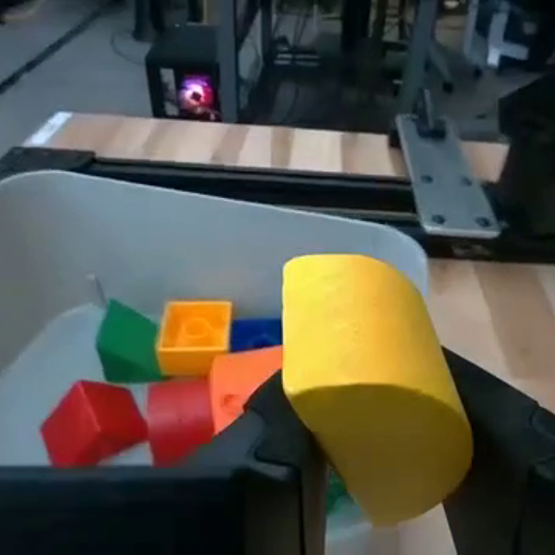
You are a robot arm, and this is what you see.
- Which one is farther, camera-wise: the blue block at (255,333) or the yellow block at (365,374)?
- The blue block is further away.
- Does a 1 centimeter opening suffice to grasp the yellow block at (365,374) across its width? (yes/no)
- no
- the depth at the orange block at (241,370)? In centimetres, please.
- The orange block at (241,370) sits about 21.0 centimeters away.
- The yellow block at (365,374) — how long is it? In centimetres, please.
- 4.9 centimeters or so.
